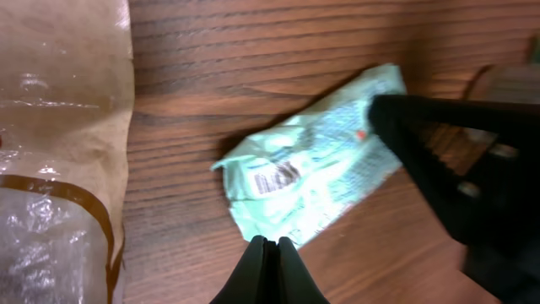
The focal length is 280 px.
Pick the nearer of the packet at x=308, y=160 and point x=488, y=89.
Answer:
That's the packet at x=308, y=160.
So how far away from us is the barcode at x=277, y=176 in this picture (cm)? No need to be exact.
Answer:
Around 14 cm.
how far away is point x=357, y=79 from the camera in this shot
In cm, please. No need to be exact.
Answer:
Somewhere near 17 cm.
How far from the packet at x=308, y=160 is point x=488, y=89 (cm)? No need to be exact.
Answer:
Just about 17 cm.
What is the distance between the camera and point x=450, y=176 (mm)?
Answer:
The depth is 138 mm.
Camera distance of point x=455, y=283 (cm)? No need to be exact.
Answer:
Roughly 32 cm.
